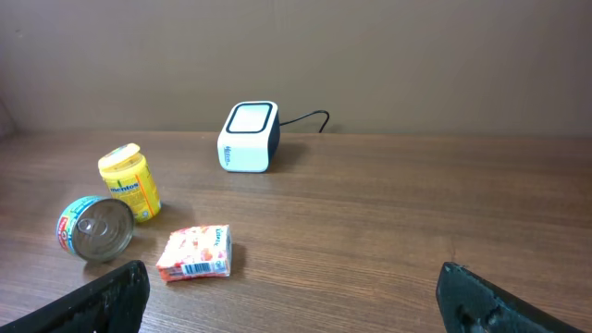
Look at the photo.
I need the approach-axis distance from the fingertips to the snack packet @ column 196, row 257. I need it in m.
0.169
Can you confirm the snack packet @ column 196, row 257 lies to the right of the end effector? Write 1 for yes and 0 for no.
0
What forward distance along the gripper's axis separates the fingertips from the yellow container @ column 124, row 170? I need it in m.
0.271
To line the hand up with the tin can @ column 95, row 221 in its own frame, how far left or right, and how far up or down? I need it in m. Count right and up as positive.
(-0.225, -0.126)
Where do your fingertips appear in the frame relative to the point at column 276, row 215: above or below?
below
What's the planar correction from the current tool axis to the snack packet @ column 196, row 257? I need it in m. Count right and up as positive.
(-0.101, -0.144)
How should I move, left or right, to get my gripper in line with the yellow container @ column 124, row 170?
left
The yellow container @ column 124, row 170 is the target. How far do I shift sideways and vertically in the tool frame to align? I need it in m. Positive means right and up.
(-0.218, -0.093)
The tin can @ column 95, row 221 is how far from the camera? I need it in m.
0.337
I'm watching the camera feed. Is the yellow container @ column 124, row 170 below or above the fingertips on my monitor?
above
